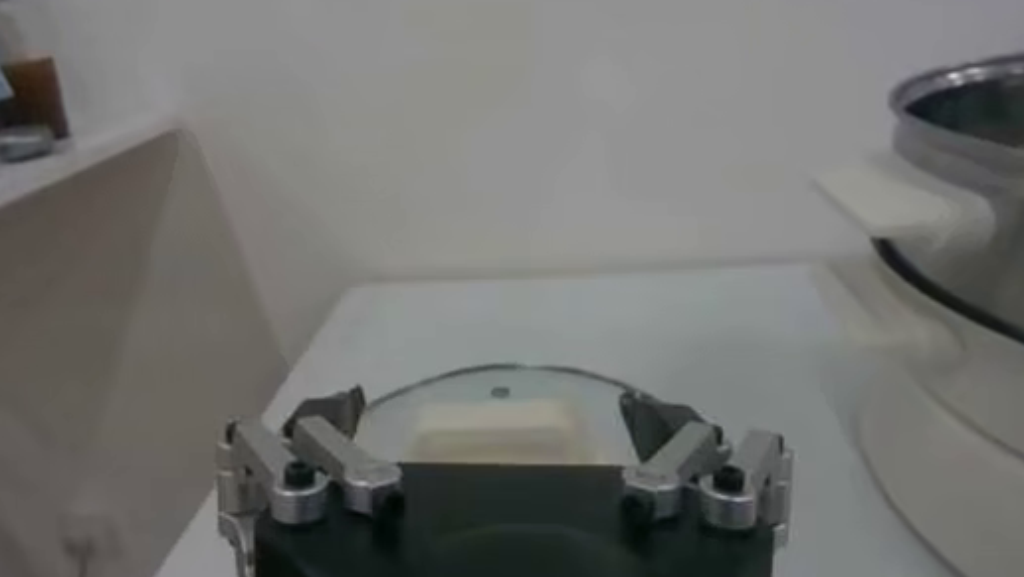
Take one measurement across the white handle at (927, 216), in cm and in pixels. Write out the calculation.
Physical span ≈ 7.5 cm
Endpoints: (828, 170), (981, 242)
Apparent span = √((981 − 828)² + (242 − 170)²) = 169 px
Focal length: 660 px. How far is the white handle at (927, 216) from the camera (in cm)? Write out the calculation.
Distance = focal length × physical span ÷ apparent span = 660 × 7.5 ÷ 169 = 29.3 cm
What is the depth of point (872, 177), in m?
0.300
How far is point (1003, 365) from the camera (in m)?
0.259
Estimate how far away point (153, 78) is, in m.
0.683
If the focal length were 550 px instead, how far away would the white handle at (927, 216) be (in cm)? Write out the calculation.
Distance = focal length × physical span ÷ apparent span = 550 × 7.5 ÷ 169 = 24.4 cm
